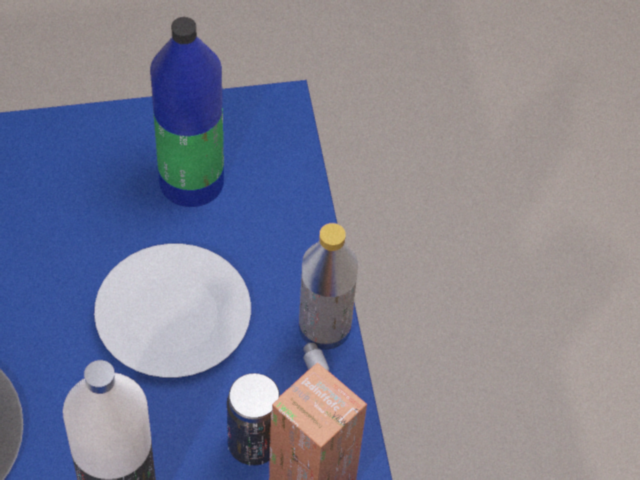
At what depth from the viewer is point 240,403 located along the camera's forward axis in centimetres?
172.6

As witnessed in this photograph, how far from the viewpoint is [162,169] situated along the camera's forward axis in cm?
198.4

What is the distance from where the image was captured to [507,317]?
276.6 cm

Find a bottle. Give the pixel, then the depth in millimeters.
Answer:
(188, 117), 1866 millimeters

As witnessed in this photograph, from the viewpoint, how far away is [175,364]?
73.97 inches

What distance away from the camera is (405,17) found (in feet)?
10.373

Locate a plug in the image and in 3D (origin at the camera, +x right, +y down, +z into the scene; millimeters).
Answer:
[314, 356], at (-7, 144, 1879)

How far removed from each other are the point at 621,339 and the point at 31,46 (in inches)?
51.61

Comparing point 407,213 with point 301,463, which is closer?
point 301,463

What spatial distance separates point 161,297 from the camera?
1941 mm

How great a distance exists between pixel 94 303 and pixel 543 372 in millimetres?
1042

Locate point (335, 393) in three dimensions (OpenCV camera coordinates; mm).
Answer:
(17, 167, 1648)

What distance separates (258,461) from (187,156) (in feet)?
1.321

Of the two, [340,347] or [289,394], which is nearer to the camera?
[289,394]

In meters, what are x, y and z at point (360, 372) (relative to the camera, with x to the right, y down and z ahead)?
(0.051, 0.166, 1.897)

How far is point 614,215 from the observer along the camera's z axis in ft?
9.522

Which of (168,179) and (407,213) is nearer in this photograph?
(168,179)

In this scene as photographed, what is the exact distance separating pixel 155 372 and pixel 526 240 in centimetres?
117.0

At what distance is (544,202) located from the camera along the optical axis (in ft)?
9.556
